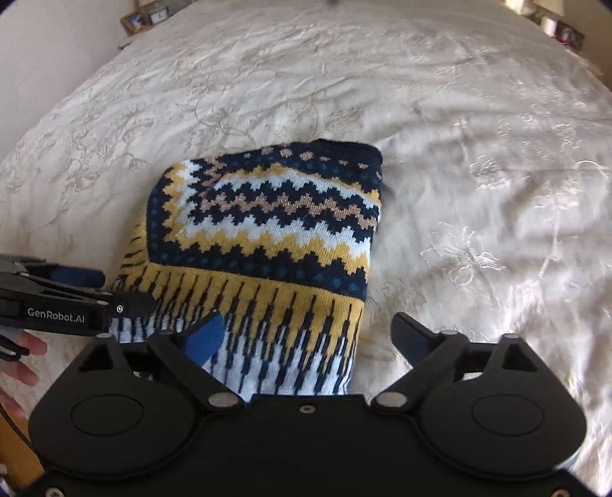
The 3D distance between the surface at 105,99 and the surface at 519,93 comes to 0.86 m.
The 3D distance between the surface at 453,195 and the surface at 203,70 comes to 0.50 m.
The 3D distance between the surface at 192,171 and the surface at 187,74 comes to 0.36 m.
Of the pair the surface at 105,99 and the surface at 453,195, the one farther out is the surface at 105,99.
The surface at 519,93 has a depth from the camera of 0.34 m.
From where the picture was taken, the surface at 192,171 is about 0.25 m away.
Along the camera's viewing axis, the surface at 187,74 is 0.45 m out.
